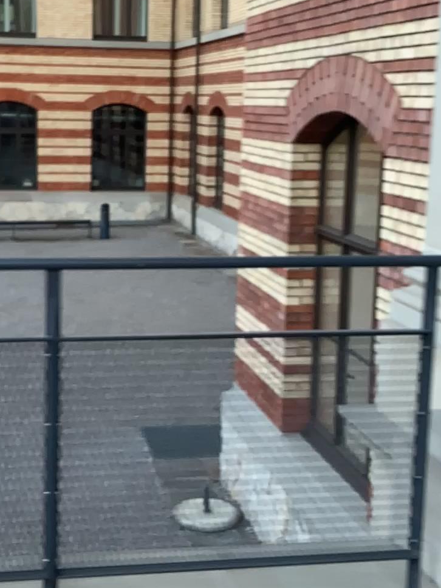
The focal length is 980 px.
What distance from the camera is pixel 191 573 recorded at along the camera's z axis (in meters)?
3.00

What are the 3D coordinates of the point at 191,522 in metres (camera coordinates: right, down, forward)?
(-0.08, 0.64, 2.80)

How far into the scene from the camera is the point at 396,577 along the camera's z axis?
3.05 m

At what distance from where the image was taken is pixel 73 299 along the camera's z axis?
2616mm

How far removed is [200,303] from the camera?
269cm

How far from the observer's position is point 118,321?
2.66 m

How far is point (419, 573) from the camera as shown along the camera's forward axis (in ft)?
9.93

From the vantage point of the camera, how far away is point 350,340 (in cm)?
281

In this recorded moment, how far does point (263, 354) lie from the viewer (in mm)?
2751

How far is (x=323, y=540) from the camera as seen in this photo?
2.92 metres

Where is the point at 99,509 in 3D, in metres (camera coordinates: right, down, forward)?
(-0.34, 0.60, 2.75)
